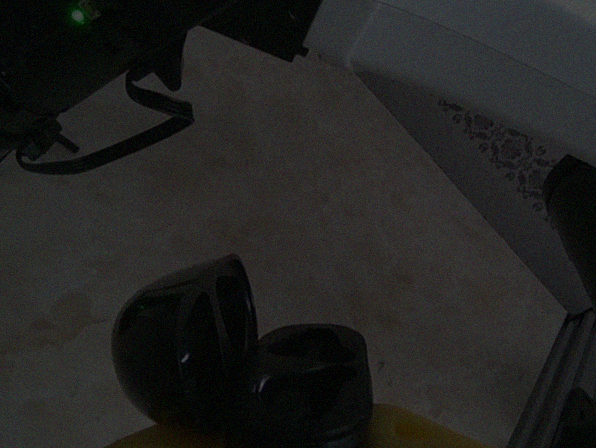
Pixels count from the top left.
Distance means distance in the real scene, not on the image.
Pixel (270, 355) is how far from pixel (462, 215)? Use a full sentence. The real-world distance between pixel (462, 215) and pixel (270, 355) is approximately 665 millimetres.
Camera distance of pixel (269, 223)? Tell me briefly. In camera coordinates, pixel (269, 223) has a depth of 468 millimetres.
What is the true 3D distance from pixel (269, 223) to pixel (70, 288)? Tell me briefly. The distance of pixel (269, 223) from pixel (70, 288) is about 191 millimetres.
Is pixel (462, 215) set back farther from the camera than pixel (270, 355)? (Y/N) Y
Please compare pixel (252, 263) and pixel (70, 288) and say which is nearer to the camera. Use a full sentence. Between pixel (252, 263) and pixel (70, 288), the one that comes first in depth is pixel (70, 288).
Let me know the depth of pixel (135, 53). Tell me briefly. The distance from the camera to pixel (135, 53) is 188 millimetres.
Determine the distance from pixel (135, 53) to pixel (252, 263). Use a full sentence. Pixel (252, 263) lies at a distance from pixel (135, 53) of about 255 millimetres.
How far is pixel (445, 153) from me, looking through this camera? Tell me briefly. The camera's distance to pixel (445, 153) comes out to 830 millimetres.
